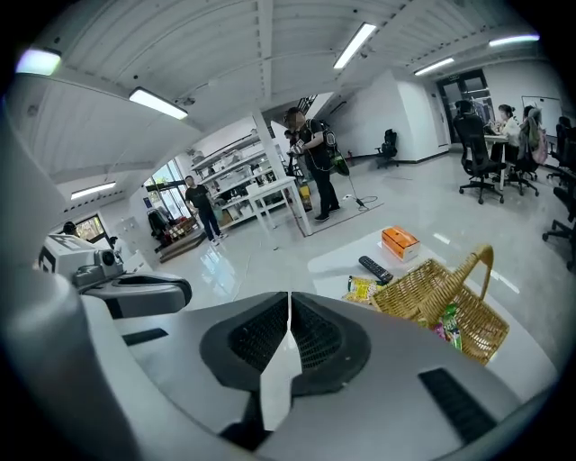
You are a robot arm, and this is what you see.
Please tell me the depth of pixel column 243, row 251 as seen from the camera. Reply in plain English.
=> In this image, the depth of pixel column 243, row 251 is roughly 2.03 metres.
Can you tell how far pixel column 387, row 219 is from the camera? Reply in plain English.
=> Seen from the camera, pixel column 387, row 219 lies at a depth of 1.40 metres.
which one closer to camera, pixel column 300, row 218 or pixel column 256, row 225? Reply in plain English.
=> Checking pixel column 300, row 218 against pixel column 256, row 225, the one with less depth is pixel column 300, row 218.
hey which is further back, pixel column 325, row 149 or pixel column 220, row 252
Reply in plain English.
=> Of pixel column 325, row 149 and pixel column 220, row 252, the camera is farther from pixel column 220, row 252.
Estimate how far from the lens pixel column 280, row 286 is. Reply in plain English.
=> Pixel column 280, row 286 is at a depth of 1.15 metres.
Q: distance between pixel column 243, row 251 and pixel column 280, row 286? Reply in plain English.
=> As the crow flies, pixel column 243, row 251 to pixel column 280, row 286 is 1.10 metres.
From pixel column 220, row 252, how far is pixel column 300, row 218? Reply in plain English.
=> Between pixel column 220, row 252 and pixel column 300, row 218, the distance is 1.57 metres.
